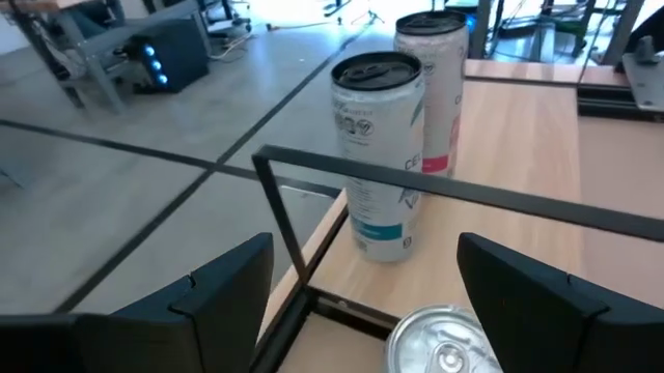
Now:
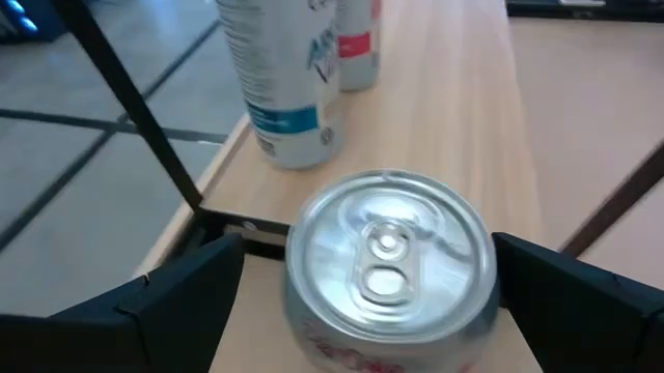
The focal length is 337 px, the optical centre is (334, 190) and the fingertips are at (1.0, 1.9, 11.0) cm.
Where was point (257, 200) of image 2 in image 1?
[350, 283]
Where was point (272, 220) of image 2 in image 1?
[360, 302]
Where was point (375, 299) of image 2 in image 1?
out of view
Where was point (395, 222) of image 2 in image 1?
[456, 346]
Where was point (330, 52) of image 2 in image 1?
[416, 189]
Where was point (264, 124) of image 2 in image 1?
[361, 230]
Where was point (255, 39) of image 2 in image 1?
[363, 181]
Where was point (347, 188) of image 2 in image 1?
[425, 313]
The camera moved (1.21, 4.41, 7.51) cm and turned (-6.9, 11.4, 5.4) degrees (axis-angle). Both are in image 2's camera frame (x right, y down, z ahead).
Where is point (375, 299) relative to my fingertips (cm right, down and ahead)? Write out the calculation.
Match in image 1: out of view, so can't triangulate
Depth by eye ≈ 9.2 cm
Right of the camera = (x - centre x) * depth / focal length = (375 - 334) * 9.2 / 337 = 1.1 cm
Down from the camera = (y - centre y) * depth / focal length = (299 - 190) * 9.2 / 337 = 3.0 cm
From the fingertips = (right, down, depth) - fingertips = (1.1, 3.0, 9.2) - (1.0, 1.9, 11.0) = (0.1, 1.1, -1.8) cm
Between the fingers? yes
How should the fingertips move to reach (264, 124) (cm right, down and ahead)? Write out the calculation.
Match in image 1: (361, 230)
Lens distortion: small
Corrected for the turn = (361, 230) rotated by (6.9, -11.4, -5.4) degrees = (295, 190)
Shift in y = 190 - 124 = 66 px
Pixels from centre = 190 - 190 = 0 px
Depth = (focal length * move down - pixels from centre * move ahead) / shift = (337 * 4.41 - 0 * 7.51) / 66 = (1486.17 - 0) / 66 = 1486.17 / 66 = 22.5 cm
Right of the camera = (x - centre x) * depth / focal length = (264 - 334) * 22.5 / 337 = -4.7 cm
Down from the camera = (y - centre y) * depth / focal length = (124 - 190) * 22.5 / 337 = -4.4 cm
From the fingertips = (right, down, depth) - fingertips = (-4.7, -4.4, 22.5) - (1.0, 1.9, 11.0) = (-5.7, -6.3, 11.5) cm
Between the fingers? no
